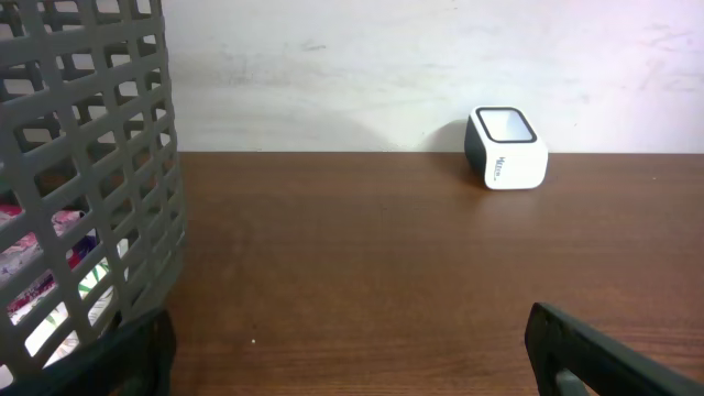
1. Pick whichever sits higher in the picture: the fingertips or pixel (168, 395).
The fingertips.
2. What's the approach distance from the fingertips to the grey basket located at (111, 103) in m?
Roughly 0.139 m.
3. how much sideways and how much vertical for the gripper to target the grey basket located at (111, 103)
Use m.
Left 0.140 m, up 0.032 m.
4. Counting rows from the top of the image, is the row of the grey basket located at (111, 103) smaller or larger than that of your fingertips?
Smaller.
